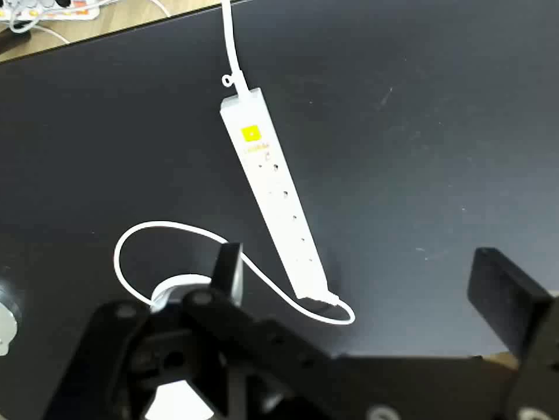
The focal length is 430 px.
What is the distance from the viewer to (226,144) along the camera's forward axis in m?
0.556

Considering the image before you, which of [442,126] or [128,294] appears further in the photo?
[128,294]

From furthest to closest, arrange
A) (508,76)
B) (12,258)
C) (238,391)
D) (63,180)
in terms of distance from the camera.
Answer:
(12,258), (63,180), (508,76), (238,391)

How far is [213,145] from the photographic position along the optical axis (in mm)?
555

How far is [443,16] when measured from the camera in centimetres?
48.0

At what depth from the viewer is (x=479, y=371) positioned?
9.2cm

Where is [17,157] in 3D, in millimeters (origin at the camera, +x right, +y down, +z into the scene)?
(-341, -69, 556)

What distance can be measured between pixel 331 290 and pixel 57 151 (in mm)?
455

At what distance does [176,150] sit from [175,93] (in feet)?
0.246

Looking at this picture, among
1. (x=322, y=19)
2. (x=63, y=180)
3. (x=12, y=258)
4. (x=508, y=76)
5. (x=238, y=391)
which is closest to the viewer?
(x=238, y=391)

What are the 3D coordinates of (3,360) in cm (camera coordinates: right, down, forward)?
(-50.5, 27.5, 78.0)

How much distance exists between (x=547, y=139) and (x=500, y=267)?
1.719 ft

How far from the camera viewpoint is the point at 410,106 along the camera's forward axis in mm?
536

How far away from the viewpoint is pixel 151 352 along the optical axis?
109 millimetres

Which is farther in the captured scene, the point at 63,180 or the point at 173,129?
the point at 63,180

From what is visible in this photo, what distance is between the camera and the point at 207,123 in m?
0.539

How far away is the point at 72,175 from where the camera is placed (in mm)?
573

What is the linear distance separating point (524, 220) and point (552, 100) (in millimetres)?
185

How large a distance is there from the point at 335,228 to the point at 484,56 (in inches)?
11.48

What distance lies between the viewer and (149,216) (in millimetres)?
614

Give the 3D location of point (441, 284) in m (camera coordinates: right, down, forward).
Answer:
(0.268, 0.124, 0.708)

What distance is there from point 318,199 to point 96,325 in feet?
1.696

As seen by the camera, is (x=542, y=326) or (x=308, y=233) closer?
(x=542, y=326)
